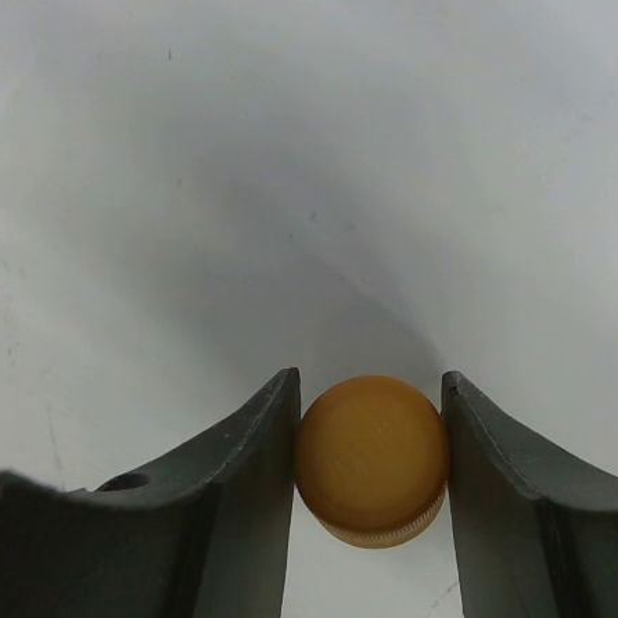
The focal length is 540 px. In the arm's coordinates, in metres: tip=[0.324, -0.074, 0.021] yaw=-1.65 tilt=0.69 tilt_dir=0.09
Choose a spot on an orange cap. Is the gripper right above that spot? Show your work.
Orange cap: pixel (372, 441)
Spot straight below the gripper: (371, 384)
Gap right in the image ~ 0.004 m
Gap up in the image ~ -0.007 m
Image right, in the arm's axes = (cos(yaw), sin(yaw)) = (cos(-1.65), sin(-1.65)) = (-0.079, -0.997)
Image up, in the arm's axes = (-sin(yaw), cos(yaw)) = (0.997, -0.079)
Move = gap right * image right + gap up * image up = 0.004 * (-0.079, -0.997) + (-0.007) * (0.997, -0.079) = (-0.007, -0.003) m
Target = tip + move = (0.324, -0.074) + (-0.007, -0.003) = (0.317, -0.077) m
Distance to move = sqrt((-0.007)**2 + (-0.003)**2) = 0.008 m
Lined up (within 0.02 m)? 0.008 < 0.02, so yes
